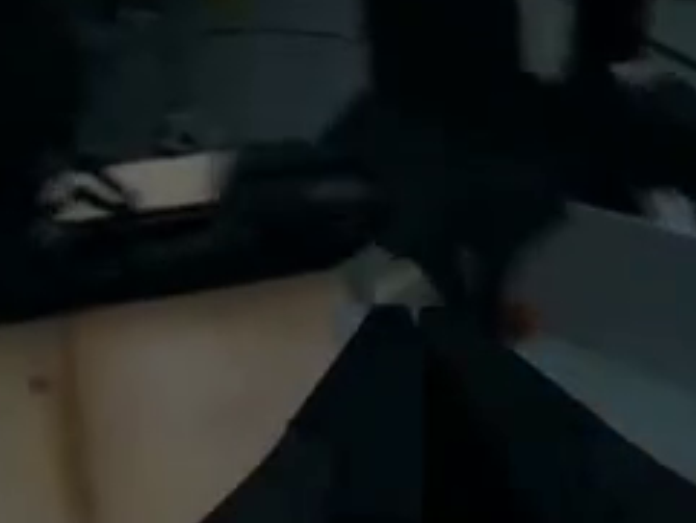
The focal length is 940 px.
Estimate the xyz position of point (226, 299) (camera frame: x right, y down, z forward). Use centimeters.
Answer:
(-6.9, 2.1, 53.7)

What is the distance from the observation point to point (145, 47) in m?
3.137

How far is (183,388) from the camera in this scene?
18.40 inches

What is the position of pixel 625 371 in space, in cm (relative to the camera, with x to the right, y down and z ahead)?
(13.3, 5.2, 45.5)

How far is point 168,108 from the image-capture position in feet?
9.422

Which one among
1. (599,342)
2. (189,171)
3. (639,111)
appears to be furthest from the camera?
(189,171)

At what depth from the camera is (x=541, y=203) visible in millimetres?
300

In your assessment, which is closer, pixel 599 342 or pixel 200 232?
pixel 599 342

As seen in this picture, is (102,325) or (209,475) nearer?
(209,475)

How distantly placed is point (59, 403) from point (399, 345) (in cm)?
39.5

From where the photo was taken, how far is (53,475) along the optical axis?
41.7cm

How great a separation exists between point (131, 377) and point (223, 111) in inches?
96.33

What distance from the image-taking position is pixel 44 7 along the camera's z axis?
452 millimetres

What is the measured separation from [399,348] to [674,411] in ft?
1.239

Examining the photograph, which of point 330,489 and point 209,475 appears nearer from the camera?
point 330,489

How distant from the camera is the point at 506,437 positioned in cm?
7.4

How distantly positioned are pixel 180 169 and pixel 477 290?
340 millimetres

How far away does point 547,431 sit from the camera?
75 millimetres

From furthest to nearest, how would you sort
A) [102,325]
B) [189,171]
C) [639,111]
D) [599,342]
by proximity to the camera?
[189,171] > [102,325] > [599,342] > [639,111]

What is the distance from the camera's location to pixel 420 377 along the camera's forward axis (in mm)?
86

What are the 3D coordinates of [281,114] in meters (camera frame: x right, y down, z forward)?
(-0.203, -0.450, 2.817)

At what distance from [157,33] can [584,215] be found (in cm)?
283.8

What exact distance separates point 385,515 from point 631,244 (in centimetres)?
39.3
